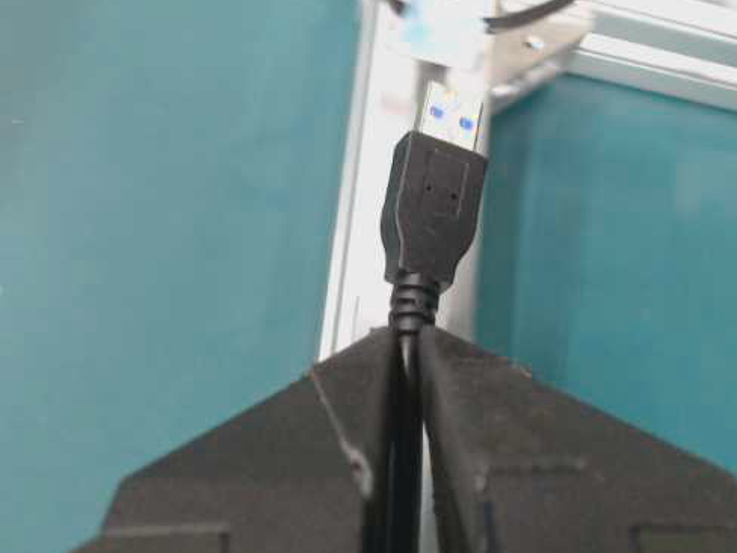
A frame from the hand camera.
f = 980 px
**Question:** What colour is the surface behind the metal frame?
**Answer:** The surface is teal.

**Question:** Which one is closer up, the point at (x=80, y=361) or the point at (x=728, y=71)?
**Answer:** the point at (x=80, y=361)

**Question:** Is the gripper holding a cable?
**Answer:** Yes, it is.

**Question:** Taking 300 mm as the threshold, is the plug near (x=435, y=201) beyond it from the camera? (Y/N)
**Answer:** N

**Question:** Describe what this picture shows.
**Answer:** Two dark gripper fingers hold a black cable with a USB-style plug, above a pale metal frame and a teal surface.

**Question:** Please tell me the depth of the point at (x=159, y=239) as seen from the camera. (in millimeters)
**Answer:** approximately 231 mm

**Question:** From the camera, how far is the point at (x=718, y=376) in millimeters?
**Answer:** approximately 254 mm

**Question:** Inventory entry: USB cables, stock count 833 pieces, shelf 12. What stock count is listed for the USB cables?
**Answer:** 833 pieces

